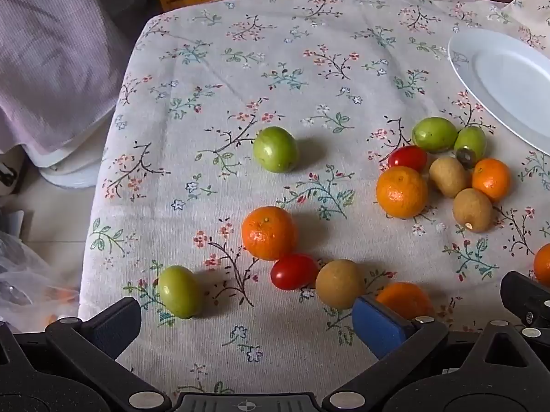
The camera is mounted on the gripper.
<question>Turned a quarter turn clockwise, would the green fruit at <181, 291> sit above the orange at <269, 232> in the picture?
a. no
b. yes</question>
<answer>b.</answer>
<question>As a shutter curtain closes across the frame starting from the right, which is hidden last, the orange at <269, 232> or the green fruit at <181, 291>?
a. the green fruit
b. the orange</question>
<answer>a.</answer>
